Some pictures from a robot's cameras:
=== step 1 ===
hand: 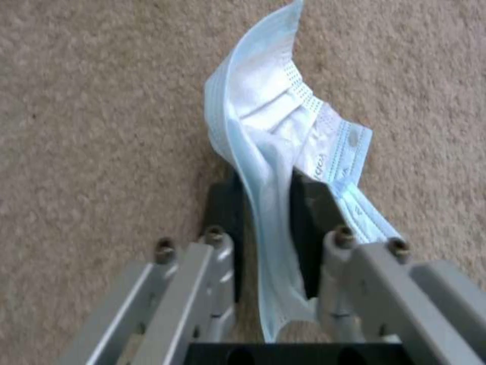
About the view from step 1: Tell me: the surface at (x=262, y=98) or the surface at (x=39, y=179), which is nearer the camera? The surface at (x=39, y=179)
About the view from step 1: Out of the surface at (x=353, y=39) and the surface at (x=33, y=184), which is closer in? The surface at (x=33, y=184)
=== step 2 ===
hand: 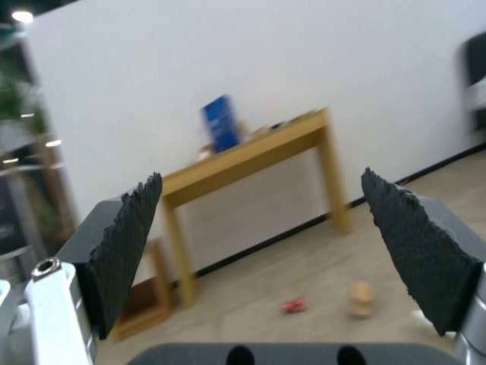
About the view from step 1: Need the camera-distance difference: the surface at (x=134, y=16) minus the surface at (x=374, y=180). -30 mm
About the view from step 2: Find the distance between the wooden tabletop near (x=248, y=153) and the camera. 1893 mm
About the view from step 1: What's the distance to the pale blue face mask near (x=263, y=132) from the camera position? 118 mm
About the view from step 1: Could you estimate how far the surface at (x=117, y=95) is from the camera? 111 mm
